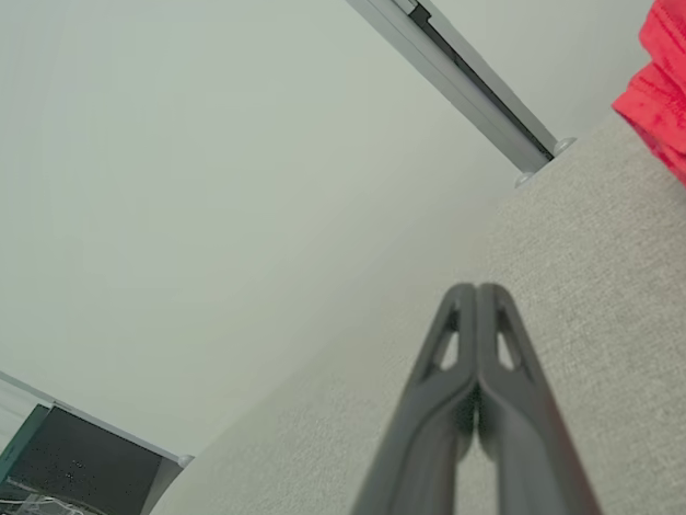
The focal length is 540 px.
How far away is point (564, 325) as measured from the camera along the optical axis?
248 mm

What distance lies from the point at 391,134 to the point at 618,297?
531 mm

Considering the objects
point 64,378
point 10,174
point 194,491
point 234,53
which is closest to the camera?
point 194,491

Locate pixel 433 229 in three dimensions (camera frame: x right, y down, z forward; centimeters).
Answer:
(13.3, -4.3, 79.3)

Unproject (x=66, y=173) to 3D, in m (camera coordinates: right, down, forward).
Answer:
(-0.379, -0.117, 0.870)

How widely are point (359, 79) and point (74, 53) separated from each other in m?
0.35

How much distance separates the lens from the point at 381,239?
2.702ft

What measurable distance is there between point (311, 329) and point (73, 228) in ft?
1.26

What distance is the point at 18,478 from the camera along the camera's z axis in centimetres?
149.2

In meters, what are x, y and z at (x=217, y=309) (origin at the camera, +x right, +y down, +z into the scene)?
(-0.204, 0.087, 0.982)

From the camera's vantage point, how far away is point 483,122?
2.250 ft

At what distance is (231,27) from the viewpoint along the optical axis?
0.69 m

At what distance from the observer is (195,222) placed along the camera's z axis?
87.7 cm

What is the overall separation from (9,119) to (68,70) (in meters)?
0.13

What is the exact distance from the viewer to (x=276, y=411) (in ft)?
1.80

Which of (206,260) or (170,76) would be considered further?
(206,260)

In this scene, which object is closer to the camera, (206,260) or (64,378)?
(206,260)

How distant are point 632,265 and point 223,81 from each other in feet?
2.02

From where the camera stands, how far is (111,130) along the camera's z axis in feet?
2.66

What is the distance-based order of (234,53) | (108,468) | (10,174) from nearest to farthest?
(234,53), (10,174), (108,468)

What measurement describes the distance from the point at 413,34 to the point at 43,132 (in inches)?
20.48

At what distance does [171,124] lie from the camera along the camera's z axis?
78.5cm

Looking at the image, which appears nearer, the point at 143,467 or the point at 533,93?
the point at 533,93
